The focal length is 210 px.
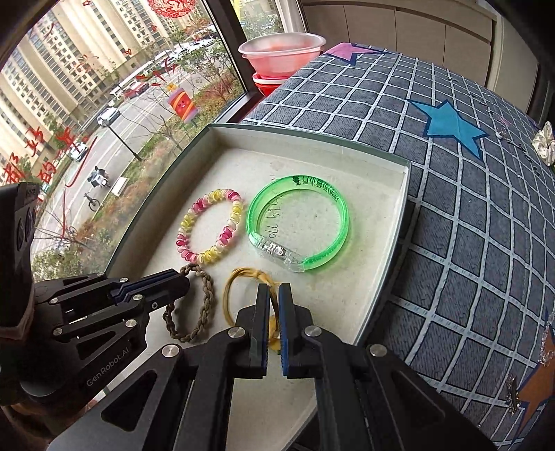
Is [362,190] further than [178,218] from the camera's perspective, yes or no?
No

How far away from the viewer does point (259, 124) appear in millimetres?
240

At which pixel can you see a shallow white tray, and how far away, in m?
(382,243), 0.143 m

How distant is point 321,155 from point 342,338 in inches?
5.80

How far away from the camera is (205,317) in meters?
0.148

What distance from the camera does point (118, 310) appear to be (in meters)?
0.095

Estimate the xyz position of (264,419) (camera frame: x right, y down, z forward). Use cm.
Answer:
(-0.5, 12.9, 10.9)

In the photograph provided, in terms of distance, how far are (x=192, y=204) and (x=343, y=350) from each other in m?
0.182

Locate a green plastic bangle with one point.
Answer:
(340, 226)

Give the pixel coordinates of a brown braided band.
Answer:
(205, 312)

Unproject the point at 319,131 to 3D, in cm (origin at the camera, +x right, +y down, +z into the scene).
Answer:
(5.2, -11.5, 20.9)

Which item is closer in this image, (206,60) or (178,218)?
(178,218)

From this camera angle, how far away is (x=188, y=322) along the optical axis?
15.3 centimetres

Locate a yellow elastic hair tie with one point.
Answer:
[229, 291]

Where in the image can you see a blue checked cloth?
(468, 243)

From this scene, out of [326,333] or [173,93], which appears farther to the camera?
[173,93]

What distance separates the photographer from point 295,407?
4.33 inches

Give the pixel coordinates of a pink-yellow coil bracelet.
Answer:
(184,226)

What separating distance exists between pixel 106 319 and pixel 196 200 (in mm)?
147

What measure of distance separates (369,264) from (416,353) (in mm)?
76

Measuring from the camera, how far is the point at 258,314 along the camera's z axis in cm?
9.1

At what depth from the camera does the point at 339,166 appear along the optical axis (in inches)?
6.79

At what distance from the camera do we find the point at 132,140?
0.656 m
